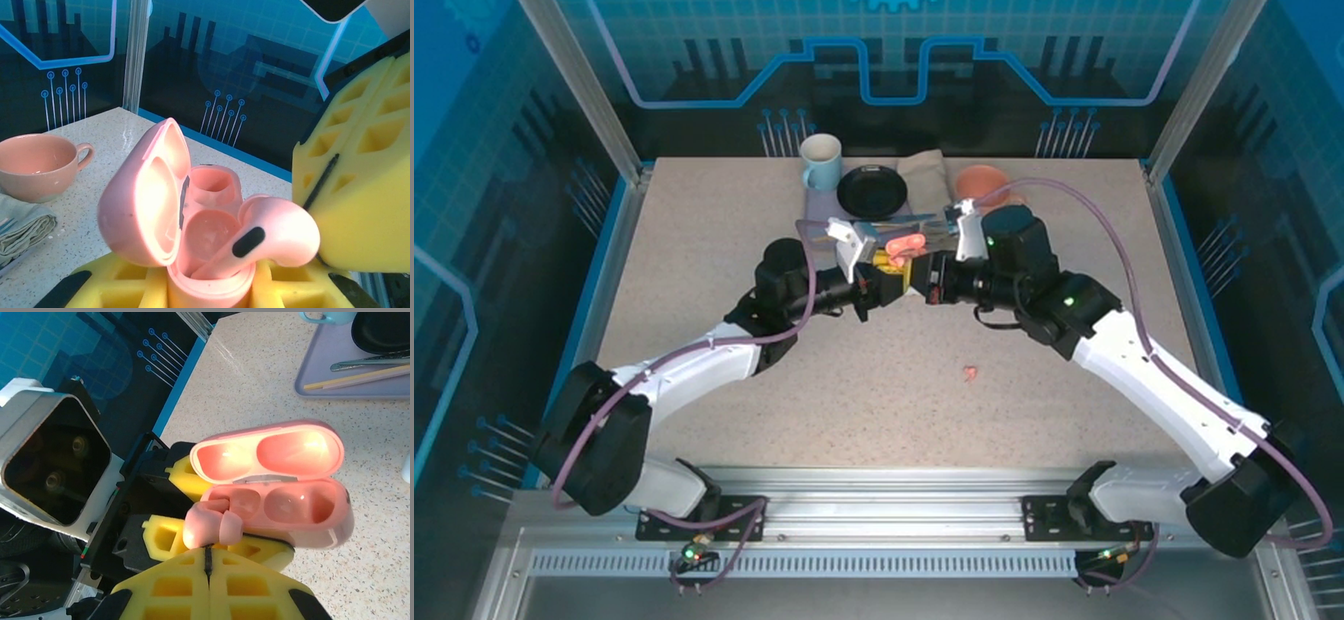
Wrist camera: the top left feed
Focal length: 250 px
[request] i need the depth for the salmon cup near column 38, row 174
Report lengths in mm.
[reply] It's 348 mm away.
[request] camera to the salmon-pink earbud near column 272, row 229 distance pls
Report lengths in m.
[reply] Looks like 0.054 m.
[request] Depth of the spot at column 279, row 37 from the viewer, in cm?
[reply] Estimated at 58.2 cm.
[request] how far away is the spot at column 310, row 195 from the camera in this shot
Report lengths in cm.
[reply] Roughly 6.5 cm from the viewpoint.
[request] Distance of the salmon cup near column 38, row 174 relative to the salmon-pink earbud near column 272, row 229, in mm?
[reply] Around 385 mm.
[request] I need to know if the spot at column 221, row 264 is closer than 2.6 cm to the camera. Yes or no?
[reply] no
